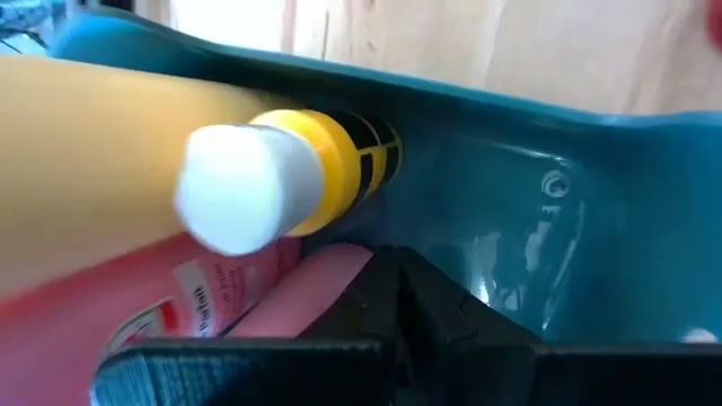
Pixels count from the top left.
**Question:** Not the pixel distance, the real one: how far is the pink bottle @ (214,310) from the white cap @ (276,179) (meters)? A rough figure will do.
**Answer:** About 0.07 meters apart.

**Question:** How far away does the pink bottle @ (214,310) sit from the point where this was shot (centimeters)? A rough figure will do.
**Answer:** It's about 12 centimeters away.

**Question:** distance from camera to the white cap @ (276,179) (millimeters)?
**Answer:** It's 66 millimeters away.

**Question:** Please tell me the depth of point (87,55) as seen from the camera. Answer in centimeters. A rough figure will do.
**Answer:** About 11 centimeters from the camera.

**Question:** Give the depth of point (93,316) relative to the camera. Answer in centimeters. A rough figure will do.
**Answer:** Roughly 9 centimeters from the viewpoint.

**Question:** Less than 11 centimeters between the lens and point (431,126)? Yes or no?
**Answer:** No.

